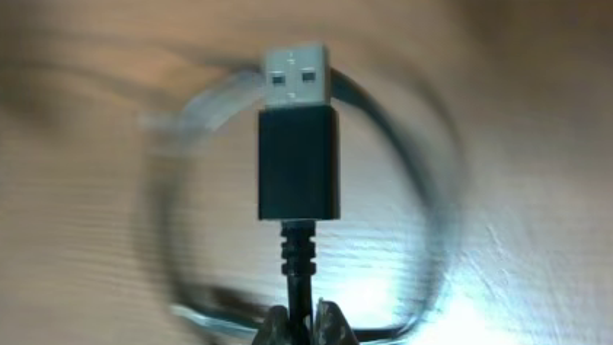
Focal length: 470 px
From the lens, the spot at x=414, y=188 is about 18.0 centimetres away.
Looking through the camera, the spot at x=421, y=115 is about 17.7 centimetres away.
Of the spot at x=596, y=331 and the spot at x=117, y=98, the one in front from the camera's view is the spot at x=596, y=331.
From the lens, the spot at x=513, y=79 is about 16.5 centimetres away.
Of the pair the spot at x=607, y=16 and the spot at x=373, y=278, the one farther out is the spot at x=373, y=278.
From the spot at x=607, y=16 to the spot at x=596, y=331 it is 10.4 centimetres.
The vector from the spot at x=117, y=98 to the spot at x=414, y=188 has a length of 14.8 centimetres.
